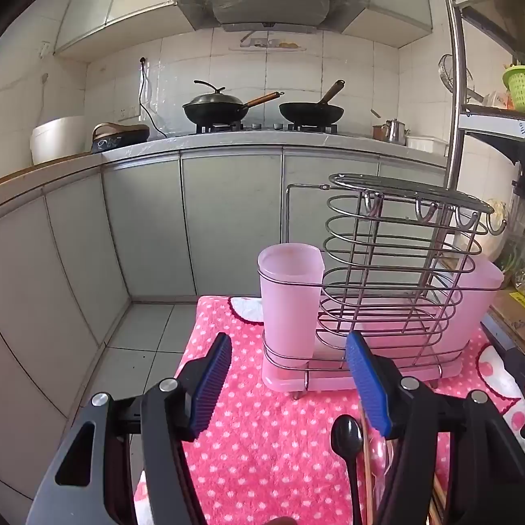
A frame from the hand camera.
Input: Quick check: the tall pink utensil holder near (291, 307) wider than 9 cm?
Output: no
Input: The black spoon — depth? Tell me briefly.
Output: The depth is 21.0 cm.
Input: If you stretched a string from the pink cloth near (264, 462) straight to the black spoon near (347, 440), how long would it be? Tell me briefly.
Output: Straight line: 8.8 cm.
